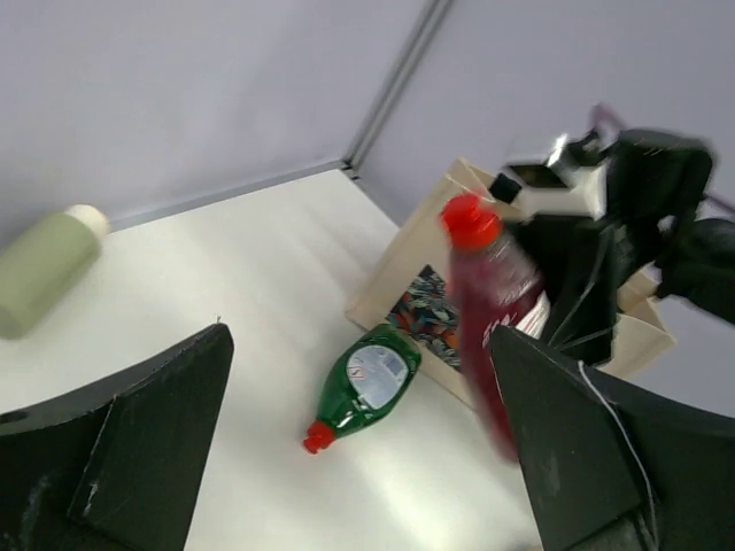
**Which is farther from the spot the photo was taken from, the surface at (384, 527) or the surface at (337, 59)?**
surface at (337, 59)

**Say which is nearer to the lens: the surface at (411, 433) or the surface at (478, 121).**
surface at (411, 433)

**Estimate the camera's range to the surface at (379, 394). [centimeters] Round it. Digits only.**
55

**camera to the surface at (424, 185) distance pls
[centimeters] Round it. Digits only.**
90

**What is the depth value of the surface at (565, 189) in centimeters? Round it. Digits only.**
31

**Let me check the distance from the surface at (337, 59) to the surface at (384, 527). [centimeters] Round it. Digits only.**
64

